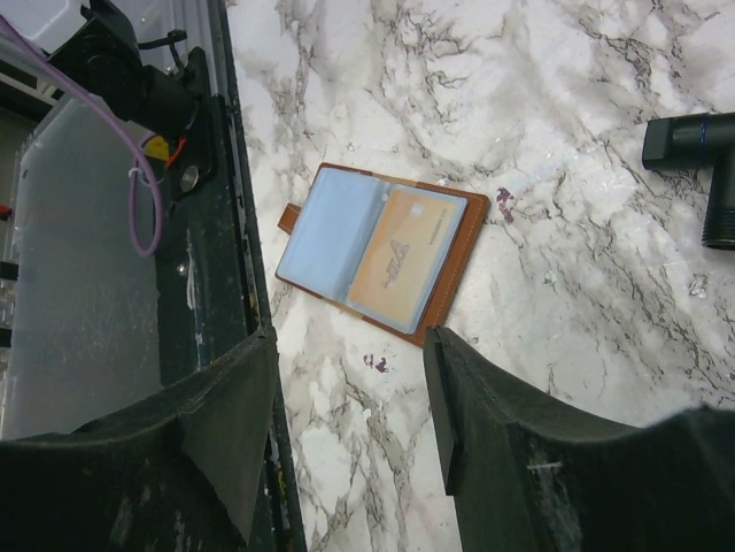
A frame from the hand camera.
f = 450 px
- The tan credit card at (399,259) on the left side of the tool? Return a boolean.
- False
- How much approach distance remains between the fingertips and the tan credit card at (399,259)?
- 125 millimetres
